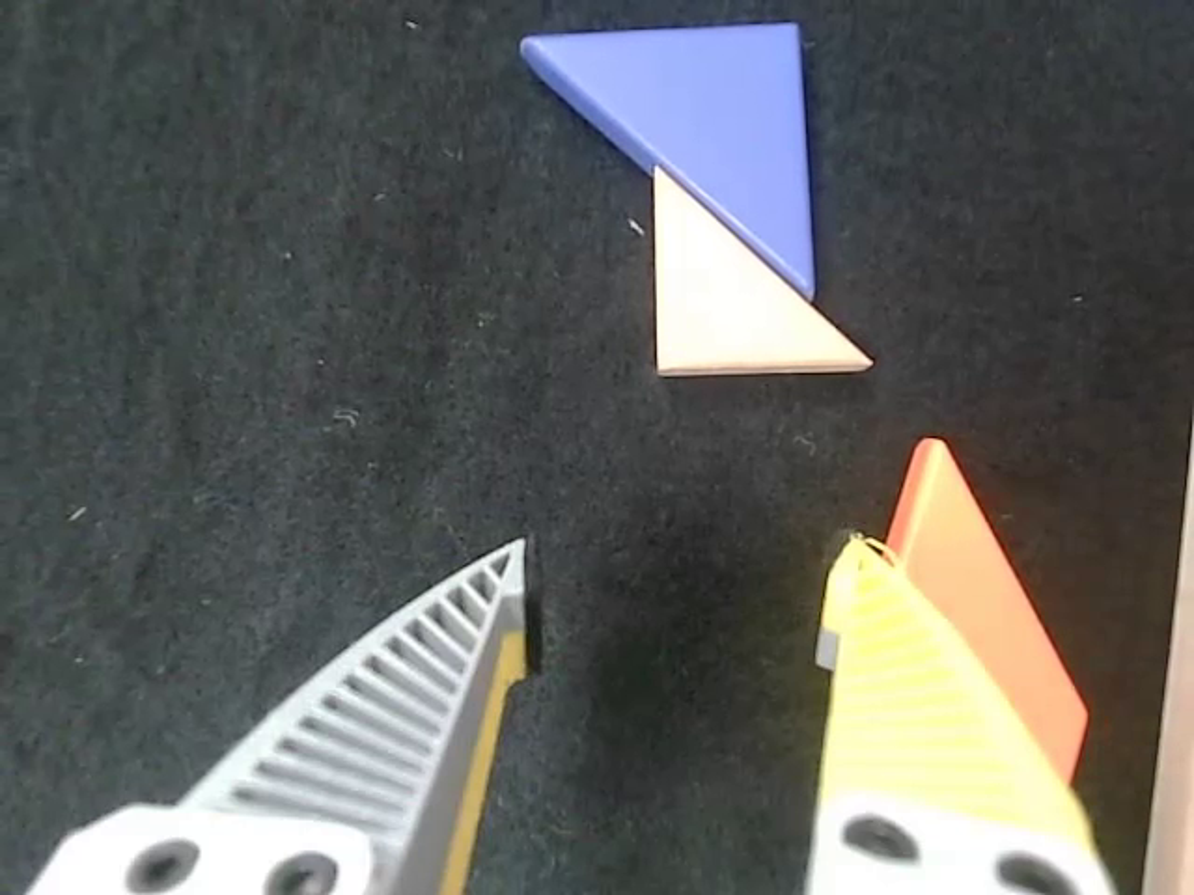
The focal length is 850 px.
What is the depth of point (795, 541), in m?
0.143
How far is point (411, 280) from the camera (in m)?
0.152
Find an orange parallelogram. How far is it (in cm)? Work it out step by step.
Position in the image: (980, 580)
Edge pixels: (907, 474), (1070, 782)
Span in the image = sqrt((1070 - 907)^2 + (782 - 474)^2) = 348 px
True span: about 5.3 cm
Depth = focal length * true span / span in the image = 850 * 5.3 / 348 = 12.9 cm
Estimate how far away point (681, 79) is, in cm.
14.3
